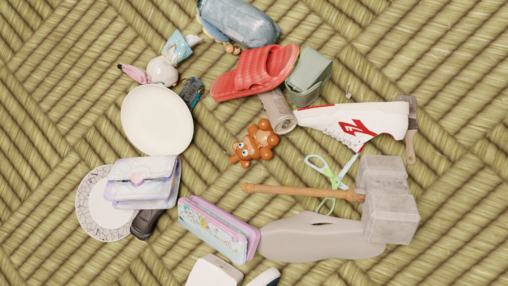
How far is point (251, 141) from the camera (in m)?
0.785
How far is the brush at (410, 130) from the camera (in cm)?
76.9
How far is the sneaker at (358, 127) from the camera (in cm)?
76.8
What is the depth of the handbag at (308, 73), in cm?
77.2
